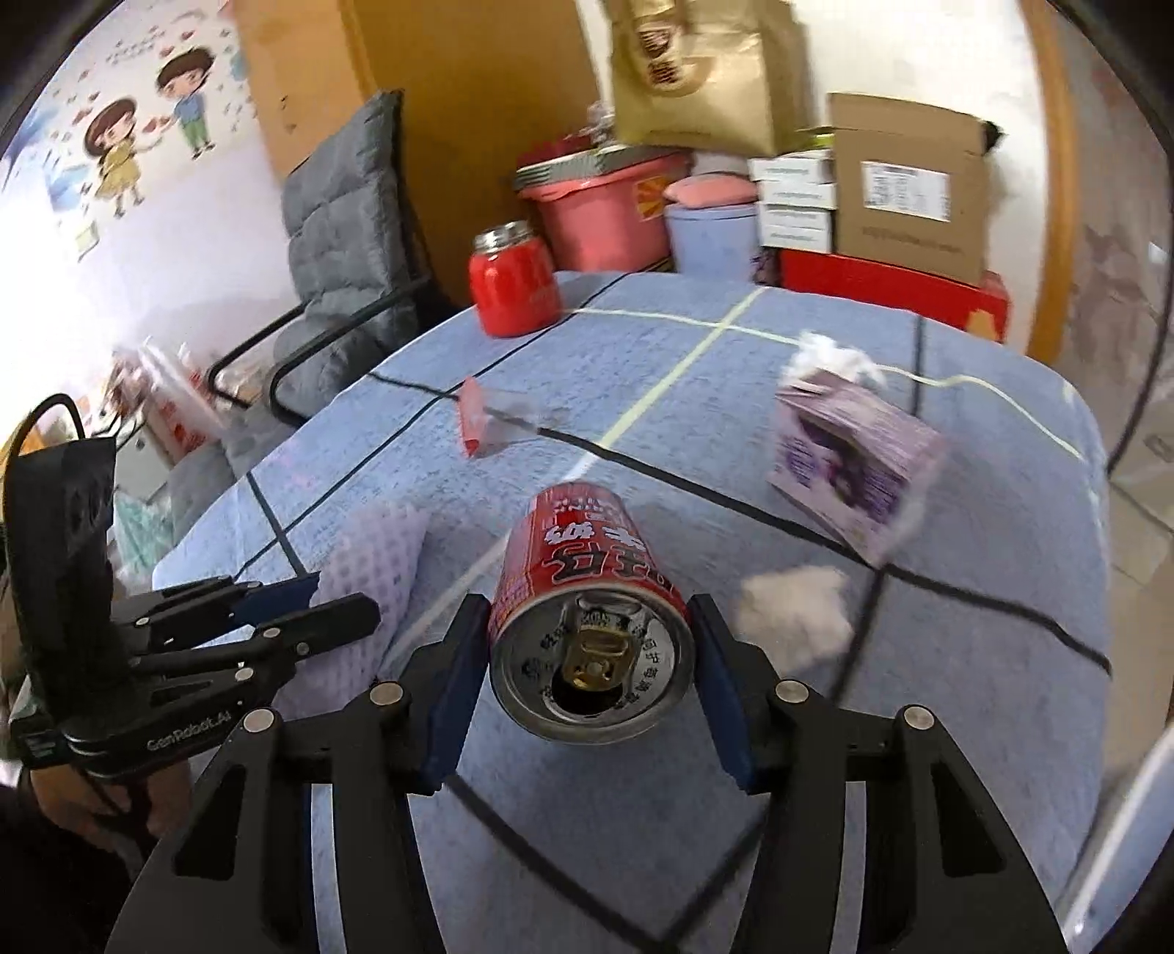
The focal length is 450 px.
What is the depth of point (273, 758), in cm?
5.3
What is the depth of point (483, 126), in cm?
61.3
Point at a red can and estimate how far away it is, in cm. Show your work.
Location: (588, 630)
Opposite edges: (489, 618), (685, 606)
Span in the image = sqrt((685 - 489)^2 + (618 - 606)^2) = 196 px
Real span: about 4.7 cm
Depth = focal length * real span / span in the image = 450 * 4.7 / 196 = 10.8 cm
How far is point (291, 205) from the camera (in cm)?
54.9
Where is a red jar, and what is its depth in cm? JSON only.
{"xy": [511, 269], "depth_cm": 36.9}
